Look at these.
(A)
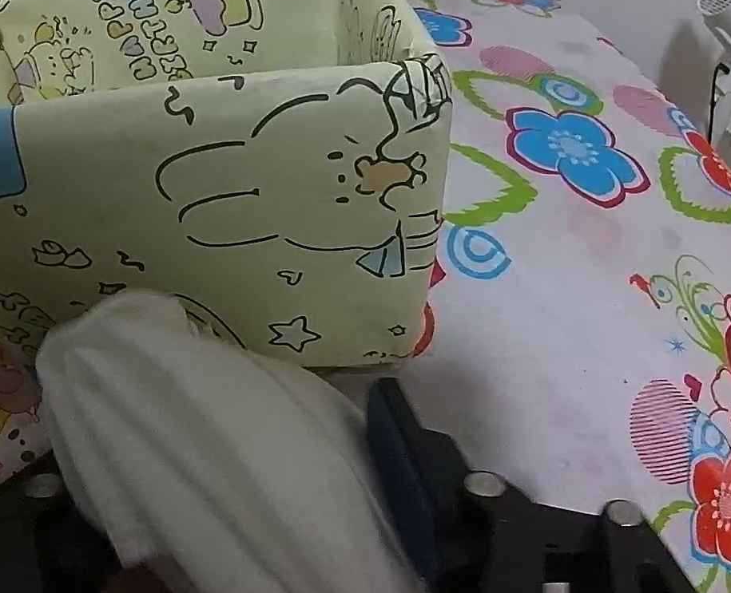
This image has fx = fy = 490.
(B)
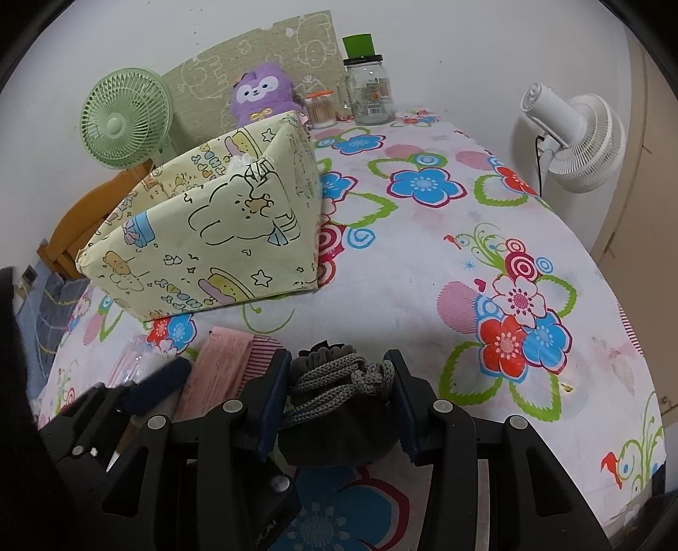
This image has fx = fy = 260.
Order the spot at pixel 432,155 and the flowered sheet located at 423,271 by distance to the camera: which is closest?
the flowered sheet located at 423,271
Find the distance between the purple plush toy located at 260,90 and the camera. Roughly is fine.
382 millimeters
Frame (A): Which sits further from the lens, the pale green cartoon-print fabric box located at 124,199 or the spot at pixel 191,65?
the spot at pixel 191,65
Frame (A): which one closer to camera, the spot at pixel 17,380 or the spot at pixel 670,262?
the spot at pixel 17,380
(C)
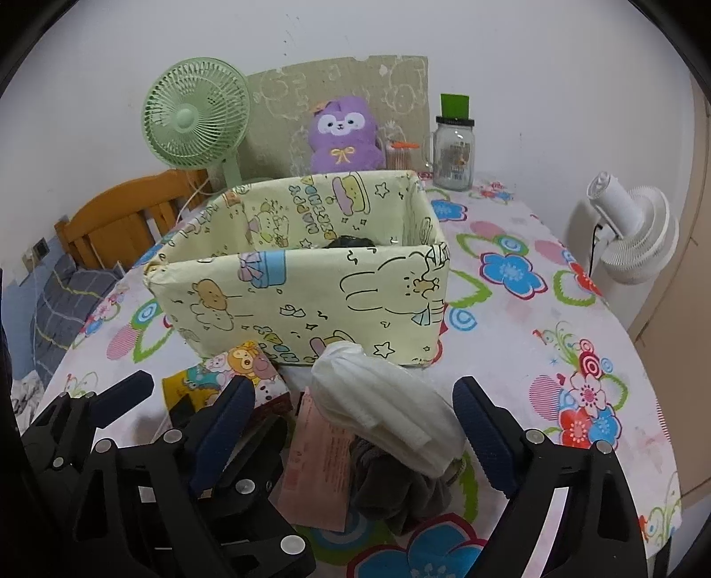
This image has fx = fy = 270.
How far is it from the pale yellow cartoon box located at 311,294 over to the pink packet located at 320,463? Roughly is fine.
97 millimeters
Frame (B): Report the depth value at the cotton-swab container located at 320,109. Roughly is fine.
435 millimeters
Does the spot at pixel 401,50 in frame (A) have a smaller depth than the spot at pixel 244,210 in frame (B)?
yes
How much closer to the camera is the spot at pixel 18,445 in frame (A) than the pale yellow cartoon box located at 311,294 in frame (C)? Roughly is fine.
54 millimeters
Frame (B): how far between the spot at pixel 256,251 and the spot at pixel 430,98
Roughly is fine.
604 millimeters
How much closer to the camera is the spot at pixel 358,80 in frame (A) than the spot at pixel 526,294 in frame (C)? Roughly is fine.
159 millimeters
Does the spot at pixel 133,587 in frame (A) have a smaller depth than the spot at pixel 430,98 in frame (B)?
yes
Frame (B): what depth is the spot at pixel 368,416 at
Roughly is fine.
90 millimeters
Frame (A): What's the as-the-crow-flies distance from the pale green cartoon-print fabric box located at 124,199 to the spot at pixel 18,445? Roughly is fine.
66 millimeters
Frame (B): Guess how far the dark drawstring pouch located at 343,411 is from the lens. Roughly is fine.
88 millimeters
